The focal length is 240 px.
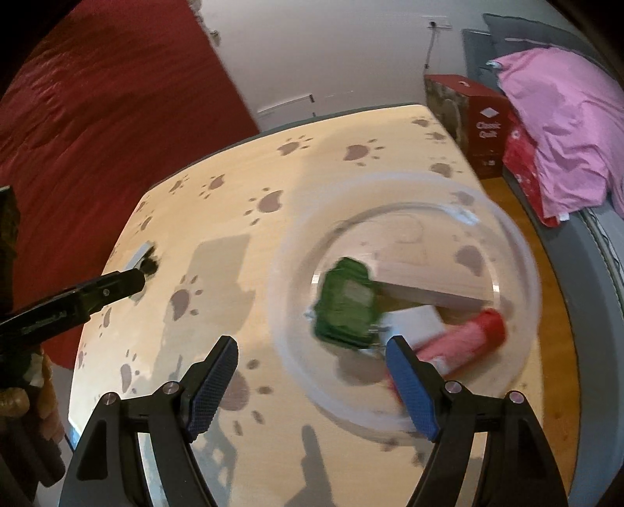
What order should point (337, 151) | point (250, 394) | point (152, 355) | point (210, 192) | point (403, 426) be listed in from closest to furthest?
point (403, 426) → point (250, 394) → point (152, 355) → point (337, 151) → point (210, 192)

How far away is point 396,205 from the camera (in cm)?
24.3

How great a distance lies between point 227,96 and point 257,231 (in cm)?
140.0

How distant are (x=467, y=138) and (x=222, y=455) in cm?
141.1

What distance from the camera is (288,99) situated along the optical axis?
4.329 ft

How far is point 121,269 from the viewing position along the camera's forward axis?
1.309 feet

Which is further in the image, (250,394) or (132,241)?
(132,241)

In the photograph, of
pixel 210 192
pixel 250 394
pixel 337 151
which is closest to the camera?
pixel 250 394

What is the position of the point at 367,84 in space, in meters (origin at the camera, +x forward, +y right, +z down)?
(1.159, 0.350, -1.230)

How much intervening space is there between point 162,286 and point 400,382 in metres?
0.34

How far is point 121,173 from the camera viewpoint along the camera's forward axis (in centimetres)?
51.3

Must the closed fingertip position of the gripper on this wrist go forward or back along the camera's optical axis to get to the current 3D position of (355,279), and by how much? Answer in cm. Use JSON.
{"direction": "forward", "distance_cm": 4.1}

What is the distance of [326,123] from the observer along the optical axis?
39.2 centimetres

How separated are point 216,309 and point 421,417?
23.6 centimetres

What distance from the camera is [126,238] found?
1.540ft

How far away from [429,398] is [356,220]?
209mm

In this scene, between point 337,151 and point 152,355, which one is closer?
point 152,355

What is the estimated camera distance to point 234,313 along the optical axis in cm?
24.2

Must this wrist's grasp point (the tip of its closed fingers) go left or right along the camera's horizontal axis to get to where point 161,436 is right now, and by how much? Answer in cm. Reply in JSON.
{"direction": "left", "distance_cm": 4.5}

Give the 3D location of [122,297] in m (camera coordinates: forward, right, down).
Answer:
(0.138, -0.143, 0.017)

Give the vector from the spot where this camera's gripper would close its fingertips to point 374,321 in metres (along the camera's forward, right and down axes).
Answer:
(0.027, 0.040, -0.006)

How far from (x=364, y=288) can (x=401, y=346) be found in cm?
7.1

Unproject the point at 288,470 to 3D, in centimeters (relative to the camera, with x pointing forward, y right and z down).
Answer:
(14.8, -2.1, 16.0)

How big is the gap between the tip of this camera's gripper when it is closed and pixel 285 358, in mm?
50

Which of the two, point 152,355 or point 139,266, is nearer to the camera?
point 152,355

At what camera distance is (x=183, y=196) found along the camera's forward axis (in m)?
0.43

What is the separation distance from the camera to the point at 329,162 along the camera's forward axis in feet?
1.04
